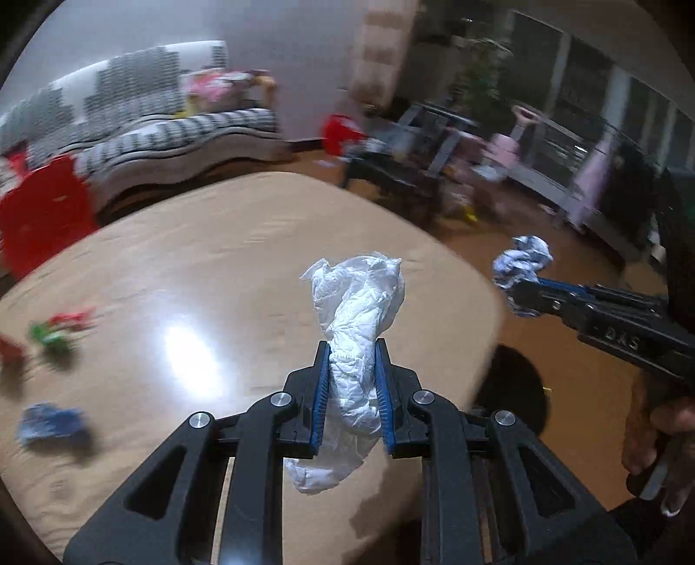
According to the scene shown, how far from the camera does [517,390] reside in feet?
1.660

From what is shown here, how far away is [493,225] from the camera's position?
5.239 ft

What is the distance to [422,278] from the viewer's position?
13.18 inches

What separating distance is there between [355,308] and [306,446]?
6.9cm

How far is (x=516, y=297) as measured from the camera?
0.528 feet

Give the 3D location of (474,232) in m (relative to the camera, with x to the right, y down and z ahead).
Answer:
(0.743, -0.295, 1.448)

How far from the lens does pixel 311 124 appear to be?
75.72 inches

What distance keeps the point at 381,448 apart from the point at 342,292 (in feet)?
0.437

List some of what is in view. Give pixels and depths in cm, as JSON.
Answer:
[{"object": "wooden table", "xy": [183, 270], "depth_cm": 27.6}]

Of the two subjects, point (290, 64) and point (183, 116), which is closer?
point (183, 116)

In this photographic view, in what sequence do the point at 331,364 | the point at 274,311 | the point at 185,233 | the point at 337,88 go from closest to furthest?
the point at 331,364, the point at 274,311, the point at 185,233, the point at 337,88

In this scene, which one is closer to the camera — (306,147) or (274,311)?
(274,311)

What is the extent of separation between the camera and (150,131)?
0.675m

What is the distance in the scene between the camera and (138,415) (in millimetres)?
148

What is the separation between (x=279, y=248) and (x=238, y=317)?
118 mm

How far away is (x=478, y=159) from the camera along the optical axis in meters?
1.540

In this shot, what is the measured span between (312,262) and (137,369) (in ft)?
0.759

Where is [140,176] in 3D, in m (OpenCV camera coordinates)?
(-0.714, -0.363, 0.651)
